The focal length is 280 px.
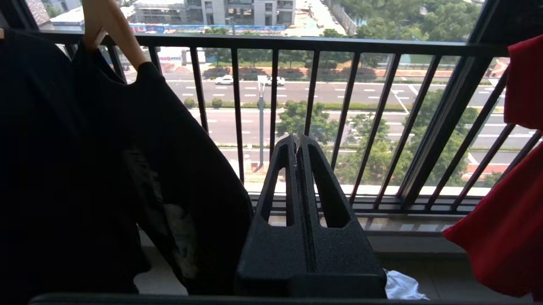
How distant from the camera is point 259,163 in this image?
4.321 ft

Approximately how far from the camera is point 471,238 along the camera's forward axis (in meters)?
0.680

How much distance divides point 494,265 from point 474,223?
0.097 meters

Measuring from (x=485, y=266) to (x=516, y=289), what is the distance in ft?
0.240

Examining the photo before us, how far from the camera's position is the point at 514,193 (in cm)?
58.2

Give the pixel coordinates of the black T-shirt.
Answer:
(85, 169)

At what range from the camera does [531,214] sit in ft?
1.814

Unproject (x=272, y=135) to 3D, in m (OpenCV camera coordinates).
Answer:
(0.007, -0.085, 1.206)

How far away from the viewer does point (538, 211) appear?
0.542m

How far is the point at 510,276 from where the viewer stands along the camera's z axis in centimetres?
61.1

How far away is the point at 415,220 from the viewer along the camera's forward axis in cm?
143.1

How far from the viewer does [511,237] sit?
0.586 meters

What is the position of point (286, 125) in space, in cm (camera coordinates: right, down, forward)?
(6.6, -12.6, 118.1)
